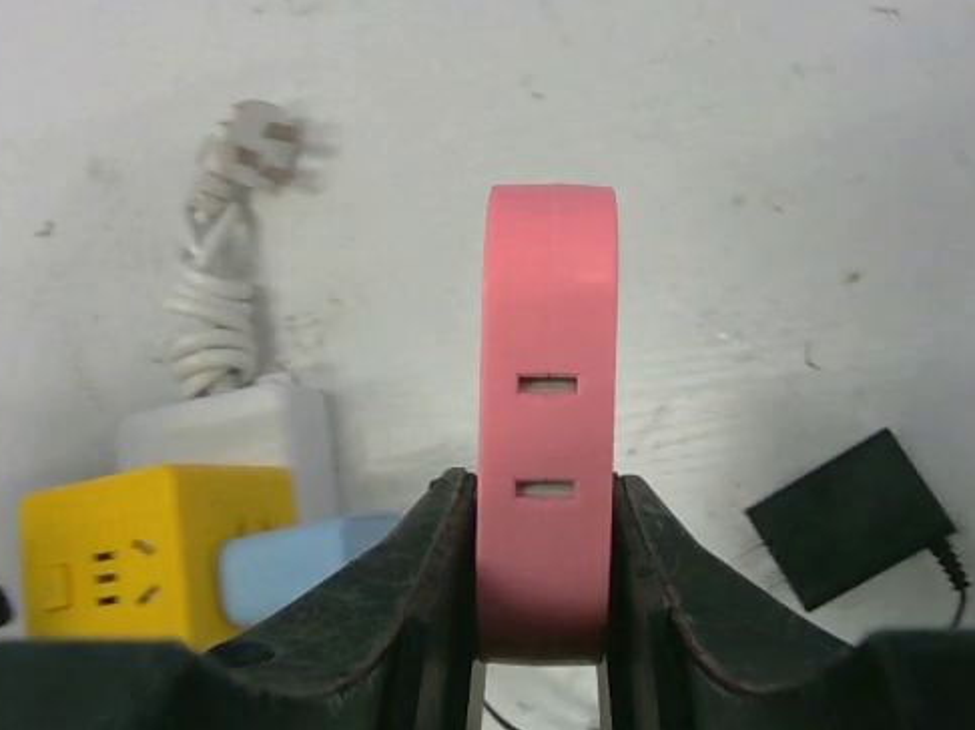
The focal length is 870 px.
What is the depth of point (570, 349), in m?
0.105
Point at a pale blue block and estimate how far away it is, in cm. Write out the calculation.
Position in the image: (277, 560)
Edges: (221, 593), (375, 516)
Span in the image = √((375 − 221)² + (593 − 516)²) = 172 px
Physical span ≈ 4.9 cm
Distance = focal length × physical span / span in the image = 870 × 4.9 / 172 = 24.8 cm
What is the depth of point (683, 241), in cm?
29.8
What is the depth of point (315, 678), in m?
0.064
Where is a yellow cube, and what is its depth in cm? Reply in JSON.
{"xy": [123, 534], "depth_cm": 25.0}
